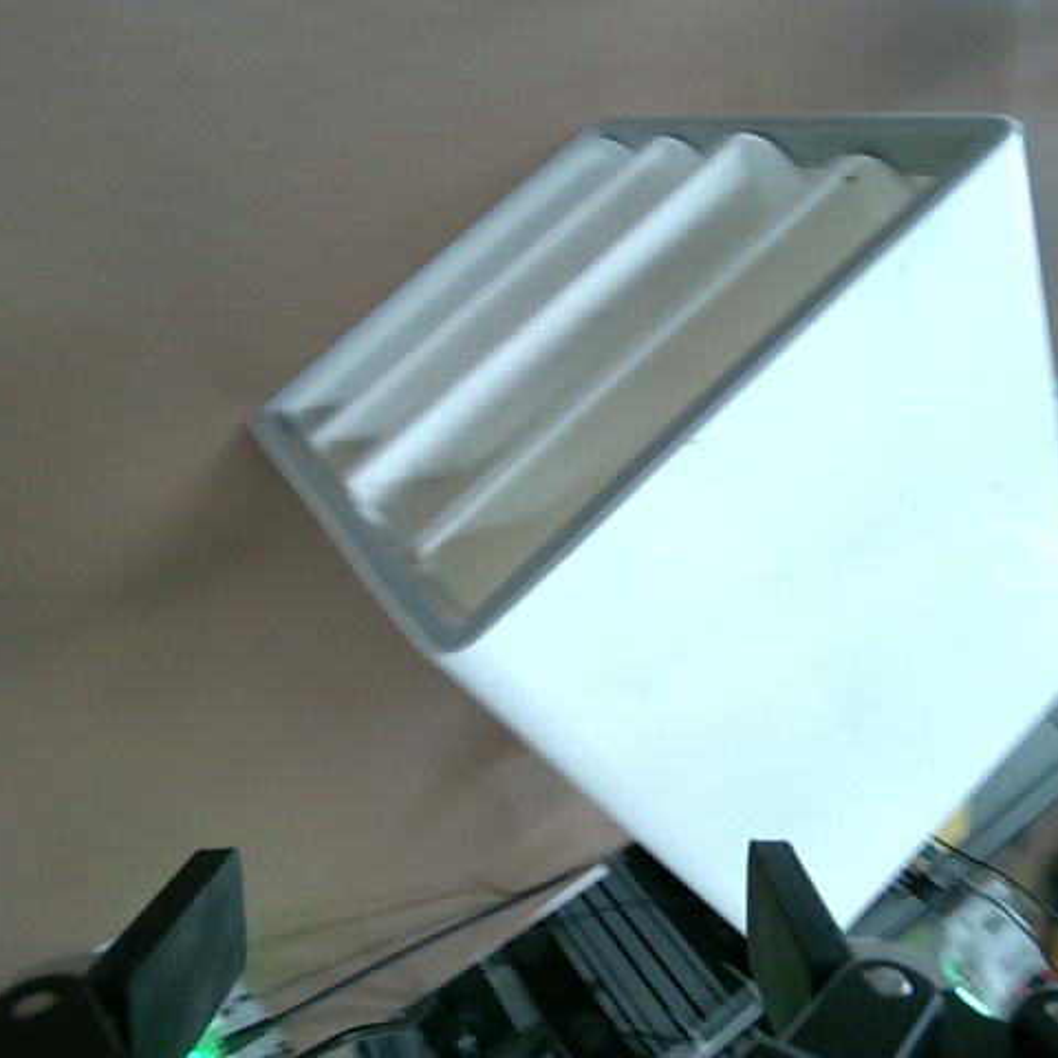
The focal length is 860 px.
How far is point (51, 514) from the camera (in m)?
0.455
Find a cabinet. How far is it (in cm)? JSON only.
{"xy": [812, 574], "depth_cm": 33.7}
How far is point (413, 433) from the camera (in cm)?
38.1
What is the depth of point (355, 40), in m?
0.440
